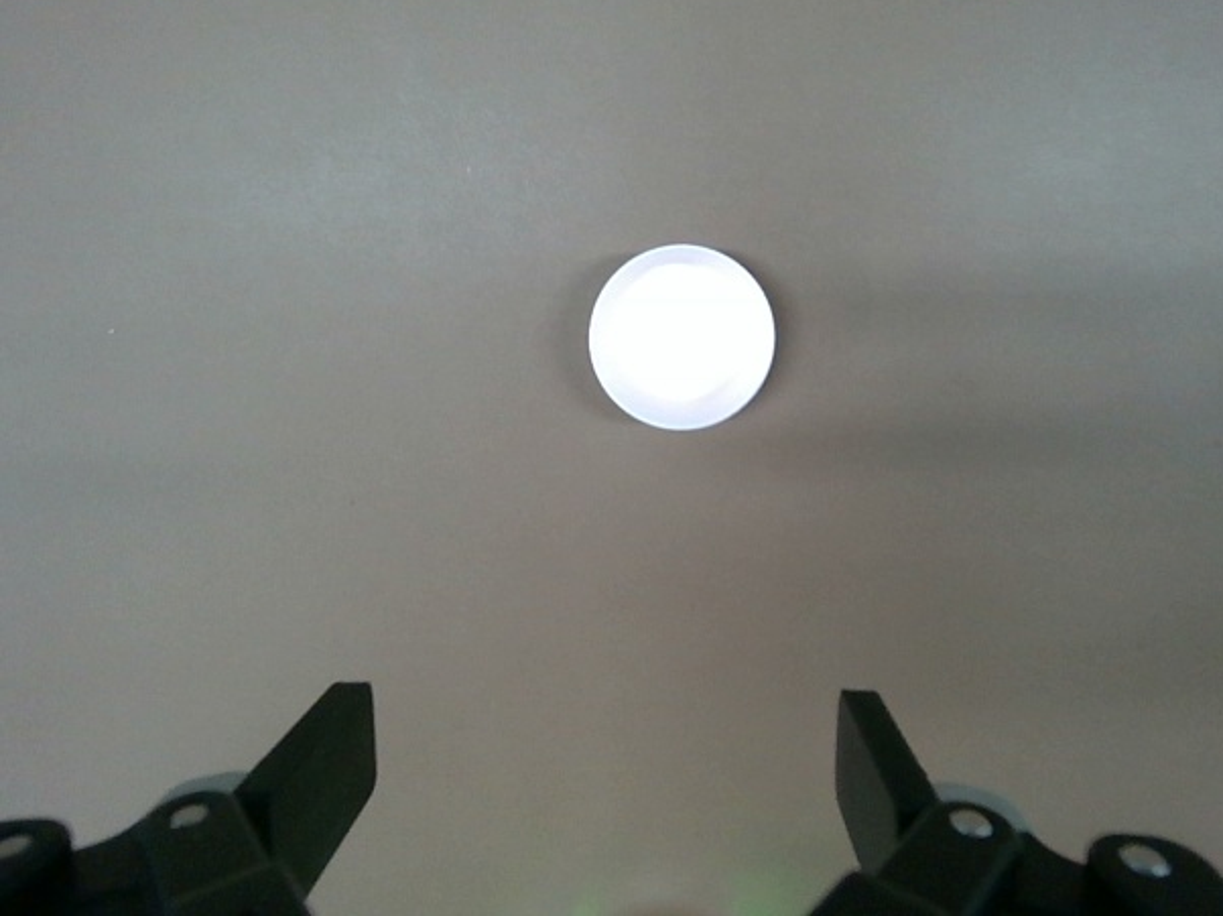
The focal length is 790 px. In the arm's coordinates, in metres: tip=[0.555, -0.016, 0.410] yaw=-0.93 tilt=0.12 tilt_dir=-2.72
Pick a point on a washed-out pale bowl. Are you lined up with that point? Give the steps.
Washed-out pale bowl: at (685, 338)
Where the gripper would land: (655, 414)
Gap right in the image ≈ 0.021 m
Gap up in the image ≈ 0.049 m
Image right, in the arm's axes = (cos(yaw), sin(yaw)) = (cos(-0.93), sin(-0.93)) = (0.598, -0.802)
Image up, in the arm's axes = (-sin(yaw), cos(yaw)) = (0.802, 0.598)
Move = gap right × image right + gap up × image up = 0.021 × (0.598, -0.802) + 0.049 × (0.802, 0.598) = (0.052, 0.012) m
Target = tip + move = (0.555, -0.016) + (0.052, 0.012) = (0.607, -0.004) m
Distance to move = √(0.052² + 0.012²) = 0.053 m
Lined up (within 0.02 m)? 0.053 ≥ 0.02, so no
